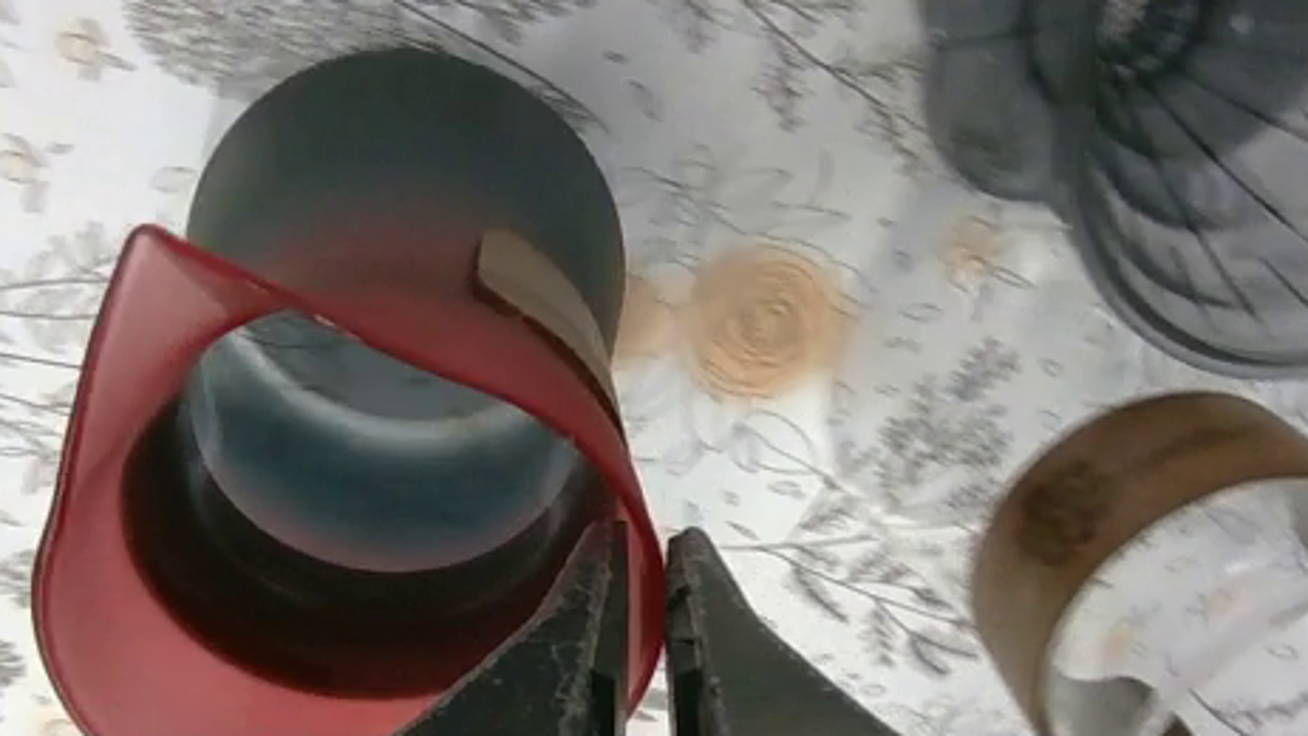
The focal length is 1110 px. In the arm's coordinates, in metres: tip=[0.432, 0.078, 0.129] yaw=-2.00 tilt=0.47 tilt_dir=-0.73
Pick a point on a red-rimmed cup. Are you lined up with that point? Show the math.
Red-rimmed cup: pixel (414, 162)
Going straight down, the gripper lands at: (570, 284)
Error right in the picture: about -0.032 m
Error up in the picture: about 0.032 m
Picture right, in the arm's axes = (cos(yaw), sin(yaw)) = (cos(-2.00), sin(-2.00)) = (-0.416, -0.909)
Picture up, in the arm's axes = (-sin(yaw), cos(yaw)) = (0.909, -0.416)
Move = error right * picture right + error up * picture up = -0.032 * (-0.416, -0.909) + 0.032 * (0.909, -0.416) = (0.042, 0.016) m
Target = tip + move = (0.432, 0.078) + (0.042, 0.016) = (0.474, 0.094) m
Length of the move = sqrt(0.042^2 + 0.016^2) = 0.045 m
Lined up (within 0.02 m)? 0.045 >= 0.02, so no
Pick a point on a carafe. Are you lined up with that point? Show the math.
Carafe: pixel (1176, 559)
Going straight down, the gripper lands at: (570, 284)
Error right in the picture: about 0.087 m
Error up in the picture: about -0.016 m
Picture right, in the arm's axes = (cos(yaw), sin(yaw)) = (cos(-2.00), sin(-2.00)) = (-0.416, -0.909)
Picture up, in the arm's axes = (-sin(yaw), cos(yaw)) = (0.909, -0.416)
Move = error right * picture right + error up * picture up = 0.087 * (-0.416, -0.909) + (-0.016) * (0.909, -0.416) = (-0.051, -0.072) m
Target = tip + move = (0.432, 0.078) + (-0.051, -0.072) = (0.381, 0.006) m
Length of the move = sqrt((-0.051)^2 + (-0.072)^2) = 0.088 m
Lined up (within 0.02 m)? 0.088 >= 0.02, so no
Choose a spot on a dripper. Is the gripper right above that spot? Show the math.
Dripper: pixel (1303, 21)
Going straight down, the gripper lands at: (570, 284)
Error right in the picture: about 0.147 m
Error up in the picture: about 0.057 m
Picture right, in the arm's axes = (cos(yaw), sin(yaw)) = (cos(-2.00), sin(-2.00)) = (-0.416, -0.909)
Picture up, in the arm's axes = (-sin(yaw), cos(yaw)) = (0.909, -0.416)
Move = error right * picture right + error up * picture up = 0.147 * (-0.416, -0.909) + 0.057 * (0.909, -0.416) = (-0.009, -0.157) m
Target = tip + move = (0.432, 0.078) + (-0.009, -0.157) = (0.423, -0.079) m
Length of the move = sqrt((-0.009)^2 + (-0.157)^2) = 0.157 m
Lined up (within 0.02 m)? 0.157 >= 0.02, so no
